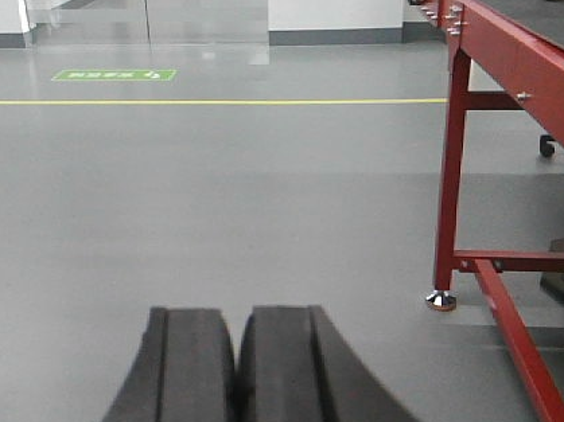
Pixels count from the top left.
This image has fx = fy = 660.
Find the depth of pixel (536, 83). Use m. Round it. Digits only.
1.1
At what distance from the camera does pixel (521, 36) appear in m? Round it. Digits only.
1.2
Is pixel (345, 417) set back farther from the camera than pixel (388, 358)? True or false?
False
